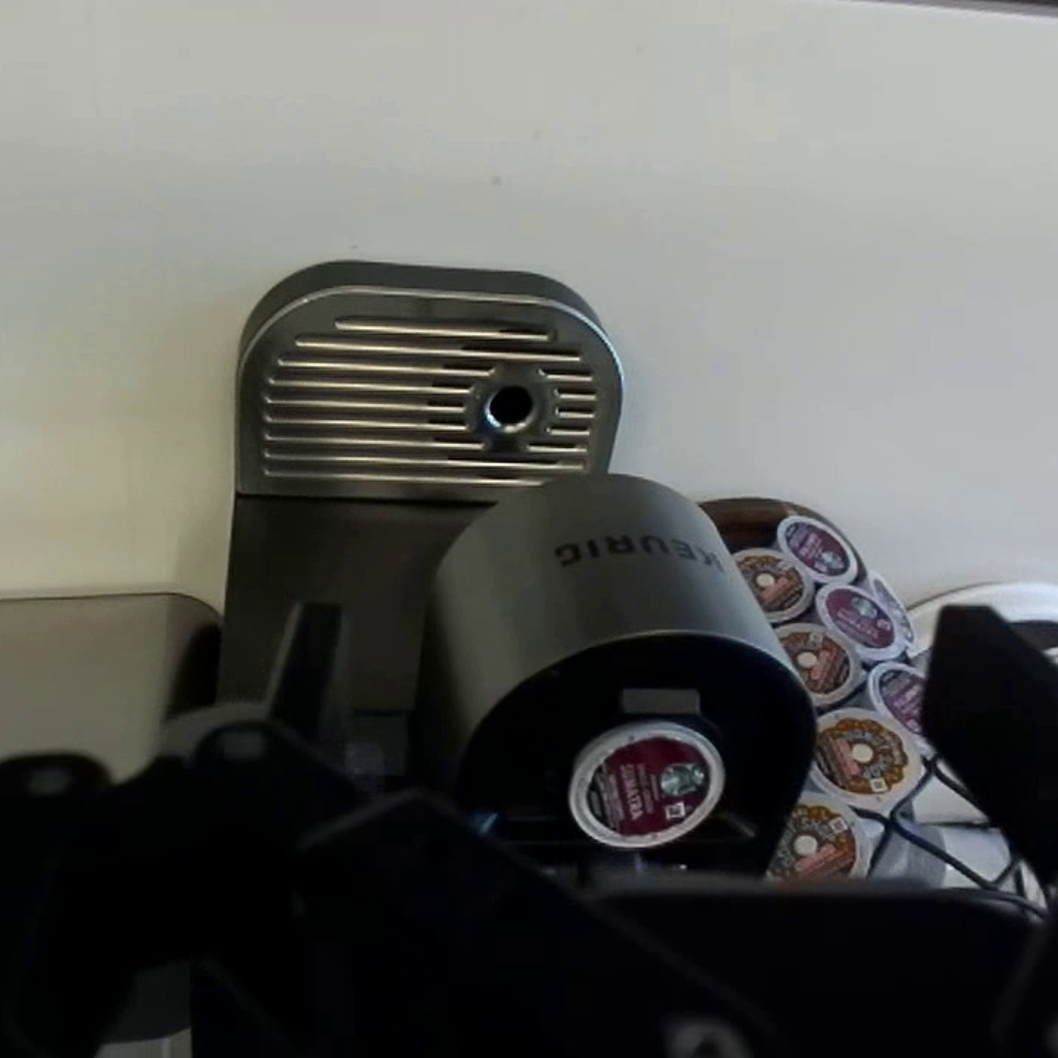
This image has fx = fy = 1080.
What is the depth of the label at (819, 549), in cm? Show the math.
Physical span ≈ 4.9 cm
Edges: (784, 520), (853, 577)
Span in the image = √((853 - 784)² + (577 - 520)²) = 89 px
Depth = focal length × physical span / span in the image = 1080 × 4.9 / 89 = 59.5 cm
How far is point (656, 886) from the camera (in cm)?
9.9
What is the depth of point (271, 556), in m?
0.532
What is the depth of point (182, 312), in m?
0.553
